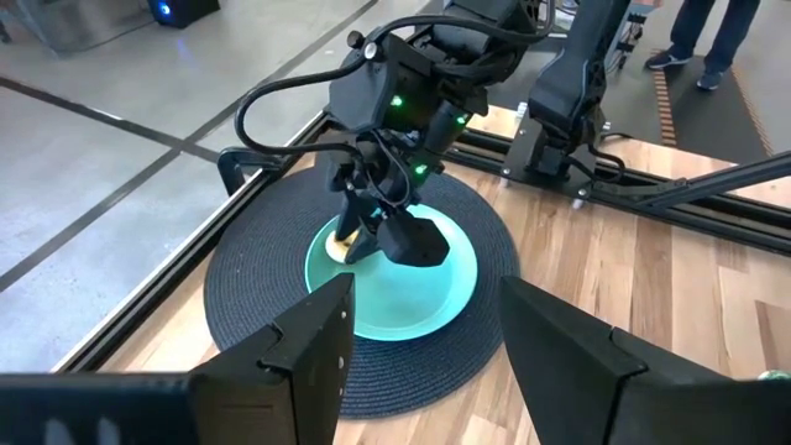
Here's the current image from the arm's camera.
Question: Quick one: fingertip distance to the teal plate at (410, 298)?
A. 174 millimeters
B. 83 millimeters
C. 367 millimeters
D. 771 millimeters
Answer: C

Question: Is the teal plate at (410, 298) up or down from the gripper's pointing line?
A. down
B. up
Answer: A

